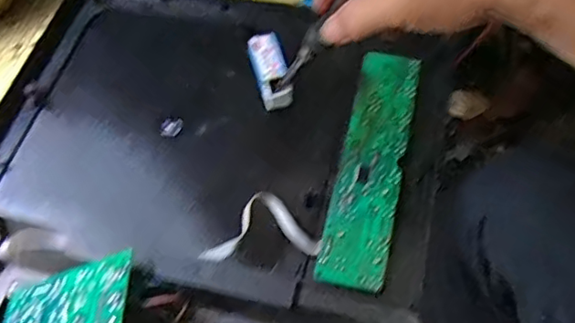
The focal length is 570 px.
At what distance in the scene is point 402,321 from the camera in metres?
0.35

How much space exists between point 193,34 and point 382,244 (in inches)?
10.30

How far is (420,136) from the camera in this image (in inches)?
18.77

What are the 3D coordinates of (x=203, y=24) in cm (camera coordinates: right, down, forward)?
(-7.6, -12.5, 52.4)

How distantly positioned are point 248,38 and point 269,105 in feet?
0.23

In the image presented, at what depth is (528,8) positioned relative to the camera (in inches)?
12.72

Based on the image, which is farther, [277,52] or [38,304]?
[277,52]

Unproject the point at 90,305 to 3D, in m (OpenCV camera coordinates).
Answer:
(-0.116, 0.085, 0.338)

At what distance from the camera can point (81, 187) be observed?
438 mm

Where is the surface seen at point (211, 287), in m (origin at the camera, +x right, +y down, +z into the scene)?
(-0.048, 0.079, 0.360)

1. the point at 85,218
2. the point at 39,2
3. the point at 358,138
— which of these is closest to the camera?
the point at 85,218

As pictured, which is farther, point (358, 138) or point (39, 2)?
point (39, 2)

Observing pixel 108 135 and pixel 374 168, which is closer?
pixel 374 168

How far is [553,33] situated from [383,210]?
6.41 inches

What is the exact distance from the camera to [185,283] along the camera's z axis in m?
0.36

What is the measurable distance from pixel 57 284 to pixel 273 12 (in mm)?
289

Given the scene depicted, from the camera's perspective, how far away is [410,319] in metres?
0.35

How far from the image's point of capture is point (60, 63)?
52.2 cm

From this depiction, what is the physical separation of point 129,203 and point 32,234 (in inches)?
2.68

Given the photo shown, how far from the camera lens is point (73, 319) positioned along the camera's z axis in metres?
0.34

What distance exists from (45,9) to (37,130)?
14.0cm

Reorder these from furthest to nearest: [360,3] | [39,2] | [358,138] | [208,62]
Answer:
[39,2], [208,62], [358,138], [360,3]

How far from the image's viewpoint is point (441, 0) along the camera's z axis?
1.067ft
